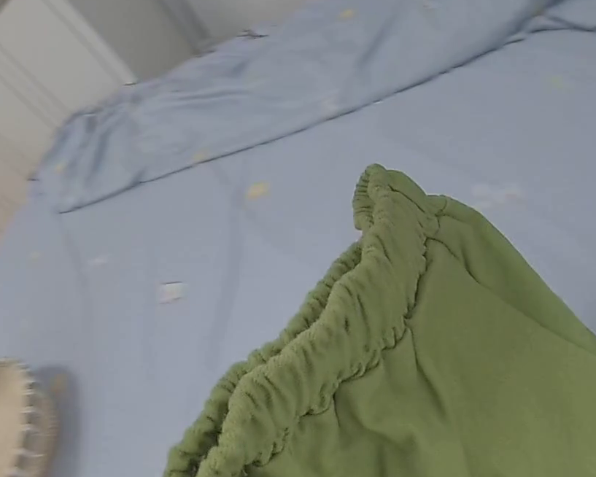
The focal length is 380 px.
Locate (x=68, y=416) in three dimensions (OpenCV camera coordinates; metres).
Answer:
(-0.333, 0.261, 0.450)

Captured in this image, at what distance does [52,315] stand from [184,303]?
0.384 meters

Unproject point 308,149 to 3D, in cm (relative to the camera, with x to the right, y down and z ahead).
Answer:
(1.8, -13.0, 57.5)

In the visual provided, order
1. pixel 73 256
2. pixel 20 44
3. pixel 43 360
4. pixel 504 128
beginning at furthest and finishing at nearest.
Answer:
pixel 20 44 > pixel 73 256 > pixel 43 360 > pixel 504 128

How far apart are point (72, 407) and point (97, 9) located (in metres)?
1.257

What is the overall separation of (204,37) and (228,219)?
1301 mm

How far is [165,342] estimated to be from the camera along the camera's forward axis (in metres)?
0.460

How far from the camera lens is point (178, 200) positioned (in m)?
0.662

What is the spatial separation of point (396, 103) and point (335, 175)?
148 millimetres

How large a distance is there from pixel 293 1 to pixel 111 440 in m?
1.566

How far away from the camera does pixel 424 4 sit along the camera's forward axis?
0.561m

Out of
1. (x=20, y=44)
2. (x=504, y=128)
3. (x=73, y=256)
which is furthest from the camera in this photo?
(x=20, y=44)

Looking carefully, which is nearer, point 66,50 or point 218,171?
point 218,171

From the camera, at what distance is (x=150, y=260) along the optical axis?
0.591m

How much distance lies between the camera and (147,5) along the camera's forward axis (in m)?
1.356

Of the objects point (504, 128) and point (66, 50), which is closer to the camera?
point (504, 128)

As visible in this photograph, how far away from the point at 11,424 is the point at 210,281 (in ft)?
1.458

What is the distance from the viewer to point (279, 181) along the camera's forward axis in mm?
559

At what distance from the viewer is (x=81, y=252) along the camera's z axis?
743 mm

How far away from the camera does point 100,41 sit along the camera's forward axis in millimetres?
1057

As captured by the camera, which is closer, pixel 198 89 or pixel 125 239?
pixel 125 239

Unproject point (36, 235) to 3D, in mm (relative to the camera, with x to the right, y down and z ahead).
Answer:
(-791, -37, 990)

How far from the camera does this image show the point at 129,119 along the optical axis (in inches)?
36.38
